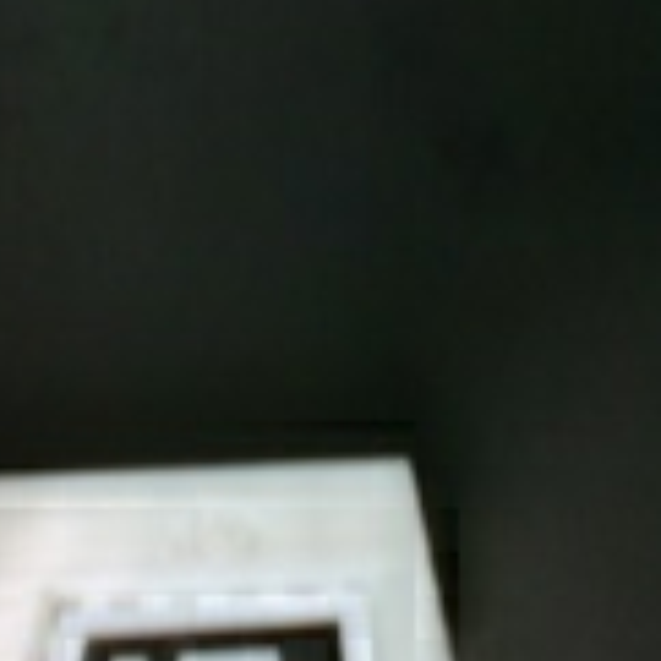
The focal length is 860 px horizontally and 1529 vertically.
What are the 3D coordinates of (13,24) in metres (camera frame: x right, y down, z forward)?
(-0.030, -0.016, 0.082)

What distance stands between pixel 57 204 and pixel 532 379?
1.98 inches

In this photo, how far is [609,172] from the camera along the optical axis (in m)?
0.090

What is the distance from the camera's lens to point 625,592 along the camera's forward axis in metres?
0.099

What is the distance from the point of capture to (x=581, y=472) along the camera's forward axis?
0.313 feet

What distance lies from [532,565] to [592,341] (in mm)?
15

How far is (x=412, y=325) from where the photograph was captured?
0.091m

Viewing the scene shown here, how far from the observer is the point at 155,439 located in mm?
90

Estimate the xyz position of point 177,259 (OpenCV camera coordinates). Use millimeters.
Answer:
(-16, -4, 87)

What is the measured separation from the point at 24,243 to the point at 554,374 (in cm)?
5.6

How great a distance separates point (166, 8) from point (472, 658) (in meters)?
0.052

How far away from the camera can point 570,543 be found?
97 millimetres

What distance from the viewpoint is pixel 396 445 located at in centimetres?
9.3

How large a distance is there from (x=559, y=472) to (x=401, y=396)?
0.061 feet

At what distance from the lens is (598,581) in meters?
0.098

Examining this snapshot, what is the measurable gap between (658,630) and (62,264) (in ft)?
0.229

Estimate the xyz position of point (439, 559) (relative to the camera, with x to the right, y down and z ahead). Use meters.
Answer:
(0.012, 0.014, 0.096)

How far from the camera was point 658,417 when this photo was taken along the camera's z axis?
0.095 meters
